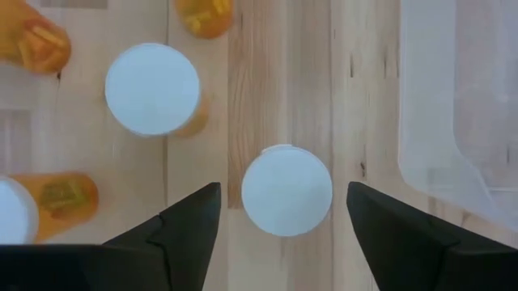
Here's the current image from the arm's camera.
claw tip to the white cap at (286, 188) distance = 2 cm
